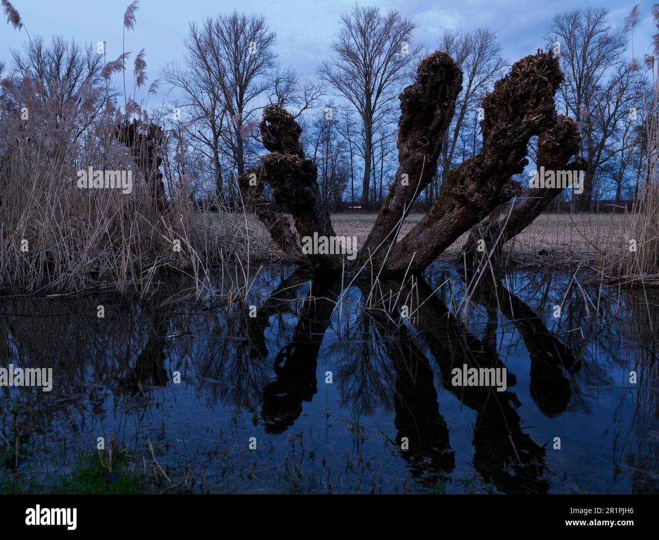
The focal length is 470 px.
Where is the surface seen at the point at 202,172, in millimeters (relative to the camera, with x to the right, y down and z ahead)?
(-1601, -1228, 5941)

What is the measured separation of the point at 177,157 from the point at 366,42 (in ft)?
77.2

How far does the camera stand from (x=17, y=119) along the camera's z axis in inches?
206

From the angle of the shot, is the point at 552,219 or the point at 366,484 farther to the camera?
the point at 552,219

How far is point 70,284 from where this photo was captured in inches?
180

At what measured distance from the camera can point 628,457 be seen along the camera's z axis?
1.68 meters

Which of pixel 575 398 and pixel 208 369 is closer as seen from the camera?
pixel 575 398

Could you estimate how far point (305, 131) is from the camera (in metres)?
26.4

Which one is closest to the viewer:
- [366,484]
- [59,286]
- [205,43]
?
[366,484]

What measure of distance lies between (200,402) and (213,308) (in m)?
1.99

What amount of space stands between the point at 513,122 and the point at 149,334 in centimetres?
371

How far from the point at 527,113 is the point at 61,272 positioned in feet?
15.9

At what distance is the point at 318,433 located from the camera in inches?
74.0

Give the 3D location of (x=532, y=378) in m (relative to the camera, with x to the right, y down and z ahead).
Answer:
(1.06, 0.57, 2.47)

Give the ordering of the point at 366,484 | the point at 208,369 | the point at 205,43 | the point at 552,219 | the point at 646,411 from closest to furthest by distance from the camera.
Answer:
the point at 366,484, the point at 646,411, the point at 208,369, the point at 552,219, the point at 205,43

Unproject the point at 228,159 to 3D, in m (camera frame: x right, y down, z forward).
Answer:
(-2.00, -2.18, 9.34)

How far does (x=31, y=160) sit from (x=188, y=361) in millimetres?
3750

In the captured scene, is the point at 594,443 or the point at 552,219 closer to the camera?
the point at 594,443

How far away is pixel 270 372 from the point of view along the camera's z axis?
261 centimetres

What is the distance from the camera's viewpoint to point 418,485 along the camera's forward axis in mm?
1532

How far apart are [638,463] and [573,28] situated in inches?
1167

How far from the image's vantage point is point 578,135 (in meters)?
5.46

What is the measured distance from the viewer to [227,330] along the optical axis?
3.41 m
